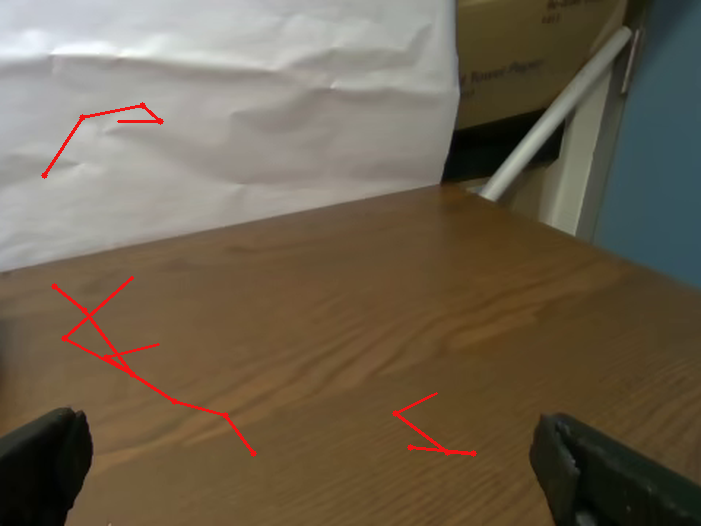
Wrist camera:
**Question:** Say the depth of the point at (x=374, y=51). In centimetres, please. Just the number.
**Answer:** 60.6

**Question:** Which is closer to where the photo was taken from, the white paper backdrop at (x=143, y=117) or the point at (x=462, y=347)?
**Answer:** point at (x=462, y=347)

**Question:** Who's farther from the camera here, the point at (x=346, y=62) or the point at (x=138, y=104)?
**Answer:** point at (x=346, y=62)

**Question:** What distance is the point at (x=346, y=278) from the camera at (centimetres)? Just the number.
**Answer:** 51.1

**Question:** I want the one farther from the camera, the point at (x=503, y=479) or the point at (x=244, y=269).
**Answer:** point at (x=244, y=269)

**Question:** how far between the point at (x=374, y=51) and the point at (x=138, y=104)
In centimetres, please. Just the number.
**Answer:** 29.4

